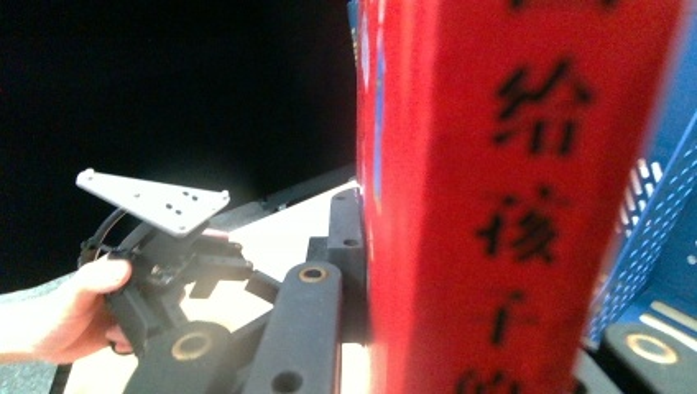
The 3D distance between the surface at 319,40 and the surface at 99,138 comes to 0.765 m.
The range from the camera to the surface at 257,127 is 1.274 m.
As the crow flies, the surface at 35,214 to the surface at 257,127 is 0.696 m.
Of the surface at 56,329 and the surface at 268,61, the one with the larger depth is the surface at 268,61.
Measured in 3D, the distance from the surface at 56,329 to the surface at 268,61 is 1.098 m.
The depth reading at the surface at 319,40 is 1.259 m.
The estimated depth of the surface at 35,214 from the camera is 1.012 m.
